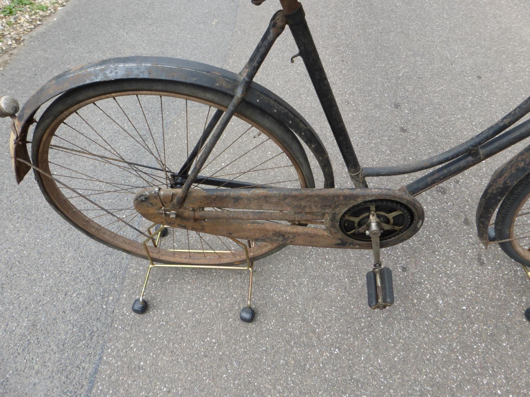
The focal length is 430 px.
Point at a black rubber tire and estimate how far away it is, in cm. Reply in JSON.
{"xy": [175, 89], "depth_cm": 99.8}
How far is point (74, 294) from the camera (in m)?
1.43
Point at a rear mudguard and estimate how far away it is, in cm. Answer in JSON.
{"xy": [164, 72], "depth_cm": 97.2}
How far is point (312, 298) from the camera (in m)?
1.38
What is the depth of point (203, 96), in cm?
100.3
